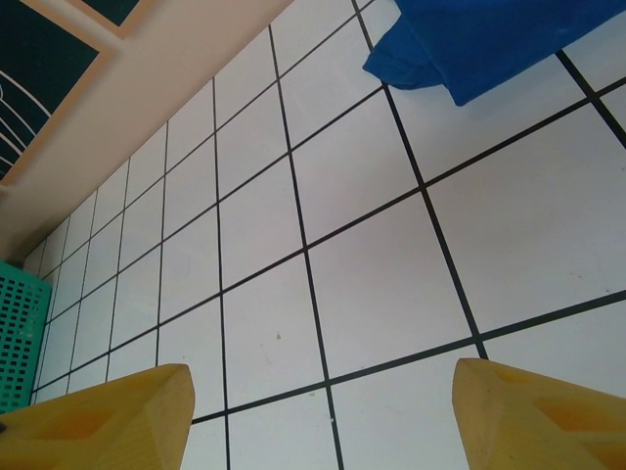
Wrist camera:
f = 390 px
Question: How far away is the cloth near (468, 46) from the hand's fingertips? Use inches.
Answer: 8.8

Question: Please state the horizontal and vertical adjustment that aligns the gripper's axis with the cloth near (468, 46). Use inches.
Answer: right 3.6, then up 2.9

